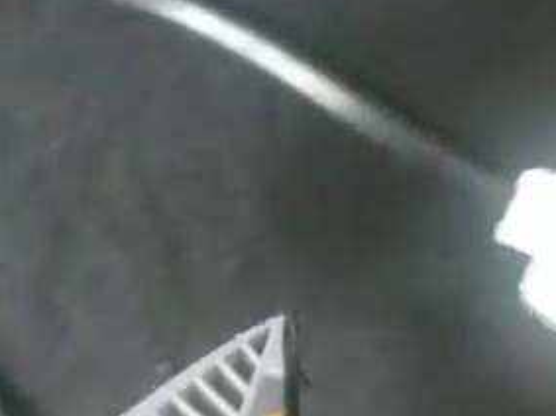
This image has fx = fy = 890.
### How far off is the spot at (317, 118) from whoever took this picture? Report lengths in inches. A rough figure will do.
About 6 inches.

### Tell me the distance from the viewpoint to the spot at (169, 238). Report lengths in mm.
About 155 millimeters.

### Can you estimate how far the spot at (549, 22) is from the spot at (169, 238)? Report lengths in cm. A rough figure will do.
About 7 centimeters.

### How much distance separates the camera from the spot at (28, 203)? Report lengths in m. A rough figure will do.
About 0.16 meters.

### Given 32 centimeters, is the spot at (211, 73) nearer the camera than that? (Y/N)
Y.

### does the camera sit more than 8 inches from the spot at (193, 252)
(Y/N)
N.

